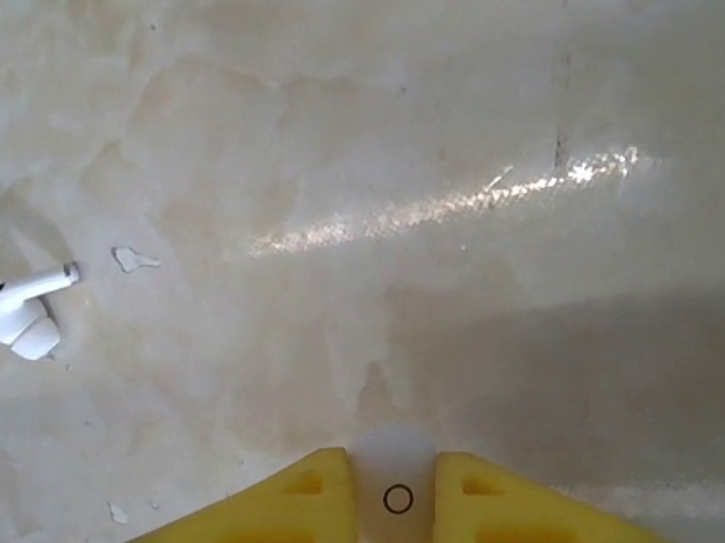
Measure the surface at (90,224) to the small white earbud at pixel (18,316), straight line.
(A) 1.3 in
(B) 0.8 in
A
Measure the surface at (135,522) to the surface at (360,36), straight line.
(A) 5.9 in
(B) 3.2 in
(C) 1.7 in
A
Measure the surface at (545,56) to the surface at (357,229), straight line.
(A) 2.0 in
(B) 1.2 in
A
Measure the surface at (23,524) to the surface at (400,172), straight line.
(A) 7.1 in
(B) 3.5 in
A
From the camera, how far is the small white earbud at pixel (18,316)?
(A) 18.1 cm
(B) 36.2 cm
A
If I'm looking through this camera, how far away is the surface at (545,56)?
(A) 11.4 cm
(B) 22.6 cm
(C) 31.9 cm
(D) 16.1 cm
A
